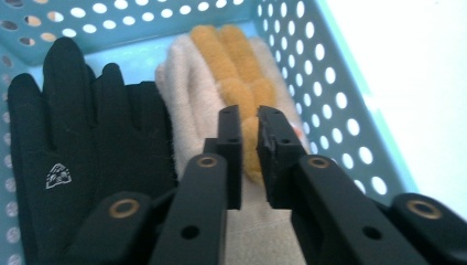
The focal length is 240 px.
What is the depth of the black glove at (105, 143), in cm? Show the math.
Physical size ≈ 9.6 cm
Edges: (11, 155), (167, 136)
Size in pixels = √((167 - 11)² + (155 - 136)²) = 157 px
Distance = focal length · physical size / size in pixels = 240 · 9.6 / 157 = 14.7 cm
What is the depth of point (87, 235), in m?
0.05
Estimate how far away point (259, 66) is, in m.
0.17
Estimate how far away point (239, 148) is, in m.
0.08
